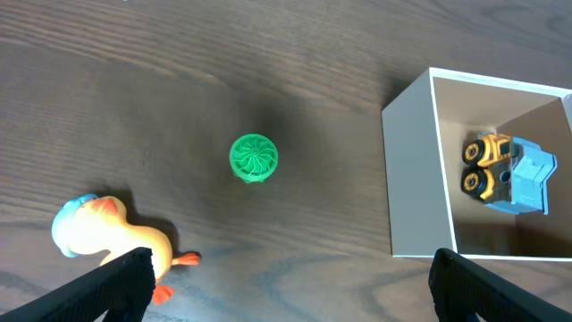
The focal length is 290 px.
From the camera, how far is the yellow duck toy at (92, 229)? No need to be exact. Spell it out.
Two hundred forty-two millimetres
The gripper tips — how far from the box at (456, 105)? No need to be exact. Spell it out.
Three hundred forty-four millimetres
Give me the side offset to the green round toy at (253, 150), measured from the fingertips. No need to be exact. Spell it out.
Thirty-seven millimetres left
